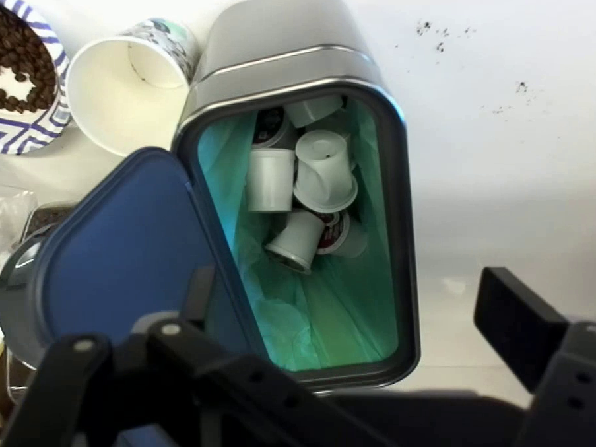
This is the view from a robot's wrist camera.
<question>Could a parallel gripper set to 2.3 cm close around the pods seen at x=324, y=169?</question>
<answer>No</answer>
<question>The pods seen at x=324, y=169 — real length? Answer in a sentence.</question>
<answer>In the real world, the longest dimension of the pods seen at x=324, y=169 is about 6.1 cm.</answer>
